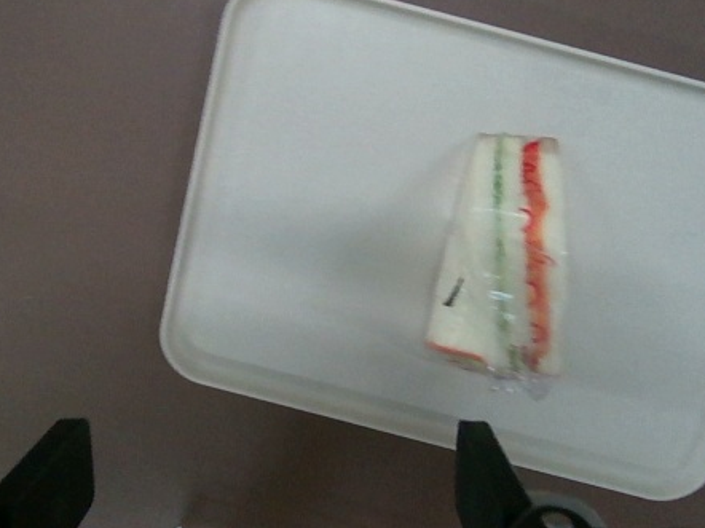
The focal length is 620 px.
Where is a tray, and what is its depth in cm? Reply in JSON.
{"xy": [350, 98], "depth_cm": 37.5}
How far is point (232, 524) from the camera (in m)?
0.450
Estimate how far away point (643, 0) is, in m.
0.353
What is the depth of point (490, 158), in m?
0.358
